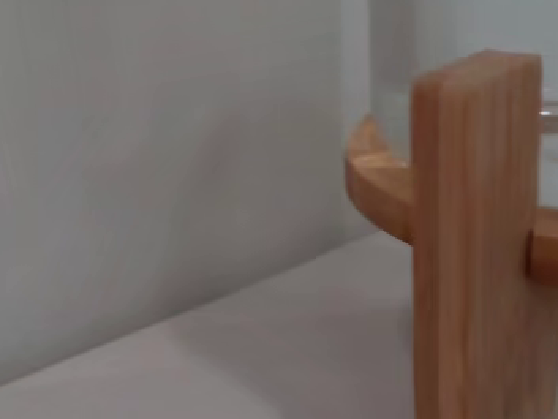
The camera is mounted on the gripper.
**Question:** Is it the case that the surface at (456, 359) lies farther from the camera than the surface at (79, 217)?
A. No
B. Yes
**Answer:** A

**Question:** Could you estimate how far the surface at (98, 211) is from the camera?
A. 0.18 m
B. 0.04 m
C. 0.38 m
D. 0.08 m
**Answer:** C

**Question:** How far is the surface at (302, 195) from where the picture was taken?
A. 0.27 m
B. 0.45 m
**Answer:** B

